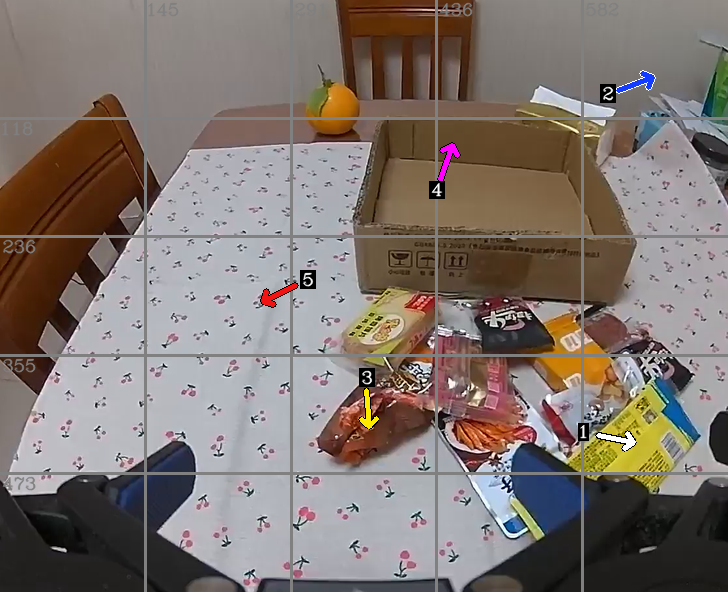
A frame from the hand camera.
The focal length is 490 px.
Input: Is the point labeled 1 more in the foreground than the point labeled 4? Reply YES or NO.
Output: YES.
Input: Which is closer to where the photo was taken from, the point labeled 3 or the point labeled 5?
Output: The point labeled 3, I think.
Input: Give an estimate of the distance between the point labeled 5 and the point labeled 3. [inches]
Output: That's roughly 6.9 inches.
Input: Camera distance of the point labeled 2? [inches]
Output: 49.5 inches or so.
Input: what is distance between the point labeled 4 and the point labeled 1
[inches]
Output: I'd say 16.6 inches.
